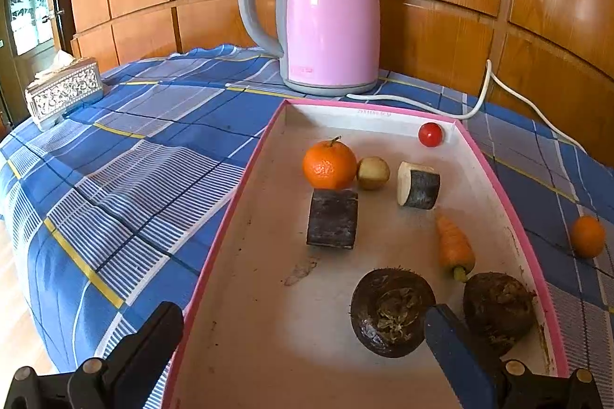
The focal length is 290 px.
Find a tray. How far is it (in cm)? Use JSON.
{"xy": [275, 395], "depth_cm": 11.6}
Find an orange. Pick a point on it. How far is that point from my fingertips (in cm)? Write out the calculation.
Where the fingertips would meet: pixel (302, 294), depth: about 13.1 cm
Orange: pixel (330, 164), depth: about 19.5 cm
Ahead = object depth - fingertip depth = 19.5 - 13.1 = 6.4 cm
Right of the fingertips: about 1.9 cm
Down from the fingertips: about -7.2 cm
Distance = sqrt(ahead^2 + right^2 + down^2) = sqrt(6.4^2 + 1.9^2 + (-7.2)^2) = 9.8 cm
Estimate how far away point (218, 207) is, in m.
0.21
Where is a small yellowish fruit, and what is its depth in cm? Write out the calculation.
Location: (374, 173)
Edges: (356, 173), (390, 173)
Apparent span = 390 - 356 = 34 px
True span: about 2.5 cm
Distance from the camera = focal length * true span / apparent span = 290 * 2.5 / 34 = 21.3 cm
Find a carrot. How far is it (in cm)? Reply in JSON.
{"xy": [455, 253], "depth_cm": 15.3}
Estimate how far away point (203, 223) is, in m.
0.20
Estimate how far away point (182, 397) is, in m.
0.10
